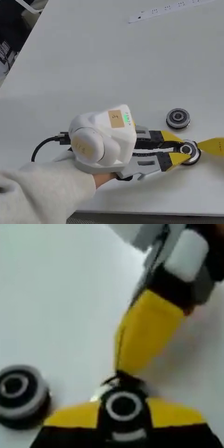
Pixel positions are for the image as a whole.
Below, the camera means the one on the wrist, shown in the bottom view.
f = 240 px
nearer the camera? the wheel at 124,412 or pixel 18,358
It looks like the wheel at 124,412 is nearer.
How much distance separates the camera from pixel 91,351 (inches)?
Close to 7.5 inches.
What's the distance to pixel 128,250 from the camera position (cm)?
It's roughly 33.5 centimetres from the lens.
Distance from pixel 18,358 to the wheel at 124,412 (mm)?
It's about 101 millimetres.
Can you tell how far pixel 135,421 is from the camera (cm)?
I'd estimate 12.3 centimetres.
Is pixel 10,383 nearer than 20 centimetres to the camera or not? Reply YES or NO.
YES
